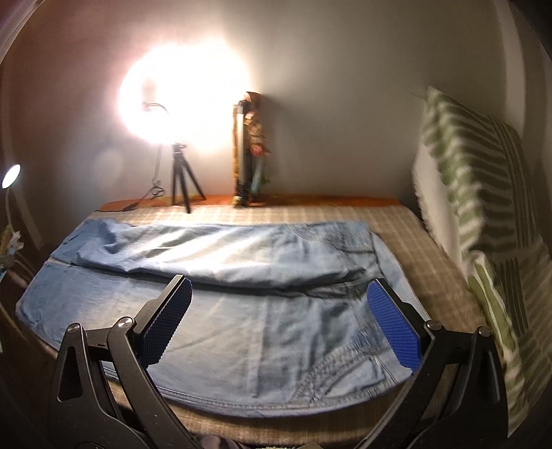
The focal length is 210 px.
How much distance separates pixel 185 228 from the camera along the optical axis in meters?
0.499

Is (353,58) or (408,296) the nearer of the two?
(408,296)

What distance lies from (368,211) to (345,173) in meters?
0.135

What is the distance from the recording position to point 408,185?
0.609 meters

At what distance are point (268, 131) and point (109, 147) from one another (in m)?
0.629

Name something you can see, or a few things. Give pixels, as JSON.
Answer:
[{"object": "striped cushion", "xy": [483, 193]}, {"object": "ring light", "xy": [182, 93]}]

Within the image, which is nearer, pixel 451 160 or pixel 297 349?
pixel 297 349

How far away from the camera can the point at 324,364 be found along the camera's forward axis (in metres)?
0.232

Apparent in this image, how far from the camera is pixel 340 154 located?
591 millimetres

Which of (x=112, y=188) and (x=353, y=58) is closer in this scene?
(x=353, y=58)

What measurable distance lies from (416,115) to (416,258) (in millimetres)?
432

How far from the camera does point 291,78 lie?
1.615ft

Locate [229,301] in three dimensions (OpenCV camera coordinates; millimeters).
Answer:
(-79, 134, 334)

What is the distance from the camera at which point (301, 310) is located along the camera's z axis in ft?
1.032

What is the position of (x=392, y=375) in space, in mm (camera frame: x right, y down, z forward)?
(152, 203, 193)

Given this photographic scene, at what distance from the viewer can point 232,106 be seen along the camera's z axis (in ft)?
1.780

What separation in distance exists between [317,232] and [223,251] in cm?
21.5

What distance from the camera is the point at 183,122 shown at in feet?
1.752
